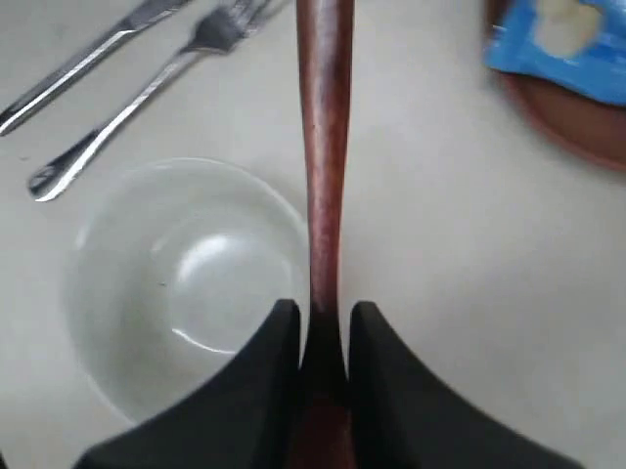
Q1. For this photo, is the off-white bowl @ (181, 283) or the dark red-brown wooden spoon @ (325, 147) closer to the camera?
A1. the dark red-brown wooden spoon

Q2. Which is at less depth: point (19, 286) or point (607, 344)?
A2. point (607, 344)

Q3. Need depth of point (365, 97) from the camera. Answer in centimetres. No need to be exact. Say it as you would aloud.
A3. twenty-six centimetres

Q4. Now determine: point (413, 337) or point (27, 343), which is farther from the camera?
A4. point (27, 343)

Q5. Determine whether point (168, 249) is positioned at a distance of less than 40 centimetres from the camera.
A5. yep

